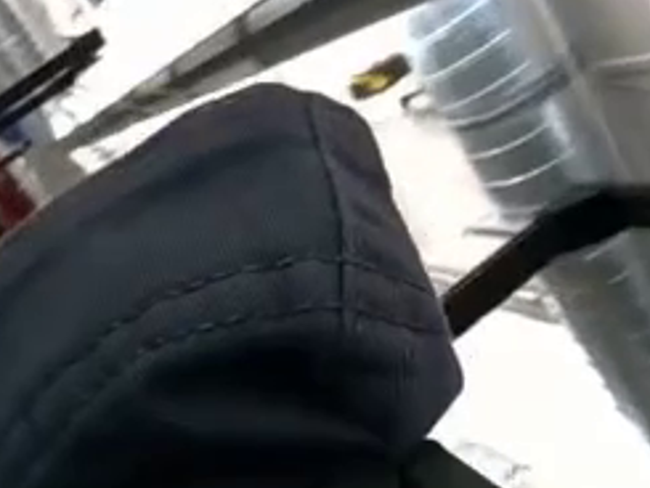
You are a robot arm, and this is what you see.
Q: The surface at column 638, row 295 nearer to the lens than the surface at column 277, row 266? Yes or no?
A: No.
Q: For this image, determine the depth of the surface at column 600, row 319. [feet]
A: 9.5 ft.
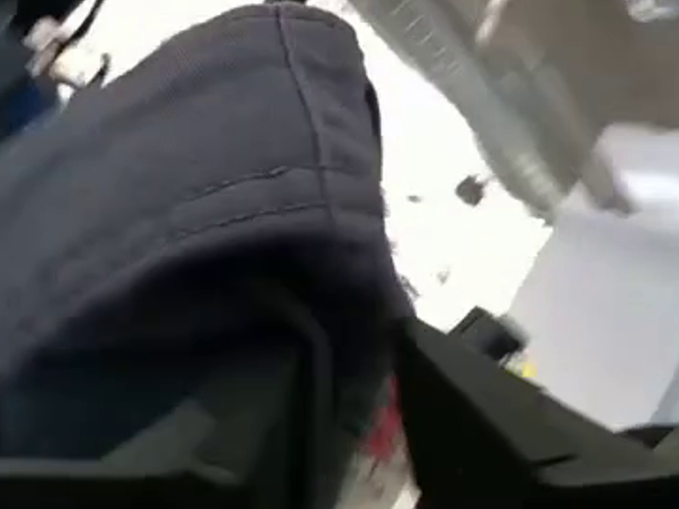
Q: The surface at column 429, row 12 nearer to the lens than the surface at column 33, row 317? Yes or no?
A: No.
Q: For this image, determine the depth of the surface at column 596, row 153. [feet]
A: 9.8 ft.
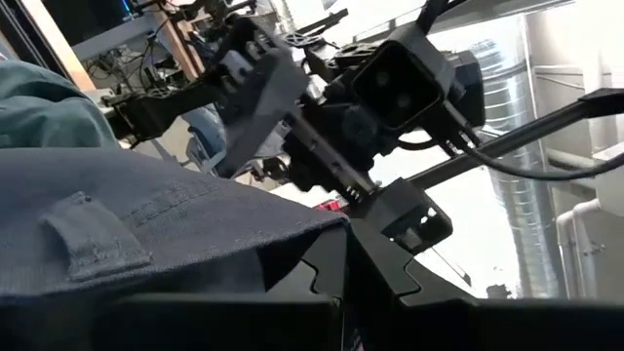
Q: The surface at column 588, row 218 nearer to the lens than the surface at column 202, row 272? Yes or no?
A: No.
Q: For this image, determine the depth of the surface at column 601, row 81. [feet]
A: 6.0 ft.
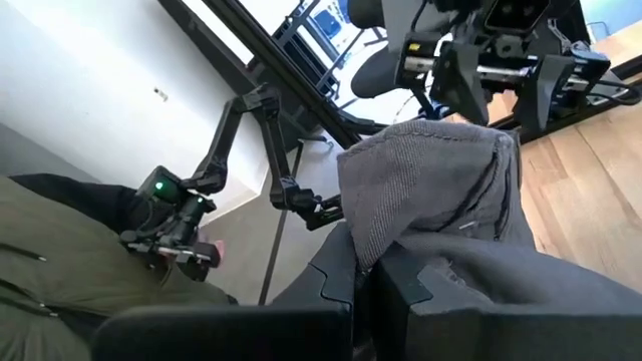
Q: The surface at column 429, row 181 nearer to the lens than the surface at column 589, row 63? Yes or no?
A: Yes.
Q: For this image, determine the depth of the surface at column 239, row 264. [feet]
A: 8.3 ft.
